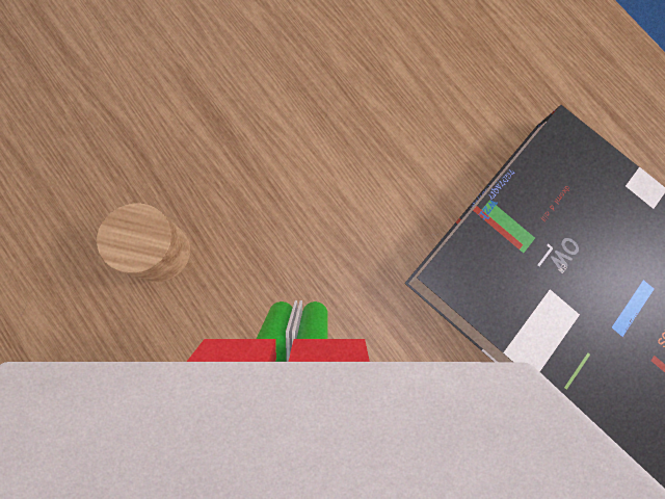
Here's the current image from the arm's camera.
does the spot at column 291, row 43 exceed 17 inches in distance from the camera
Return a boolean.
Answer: False
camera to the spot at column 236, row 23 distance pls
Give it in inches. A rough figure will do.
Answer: 12 inches.
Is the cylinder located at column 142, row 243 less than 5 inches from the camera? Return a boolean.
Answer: False
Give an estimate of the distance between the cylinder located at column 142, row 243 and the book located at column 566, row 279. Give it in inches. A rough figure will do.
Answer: 10 inches.
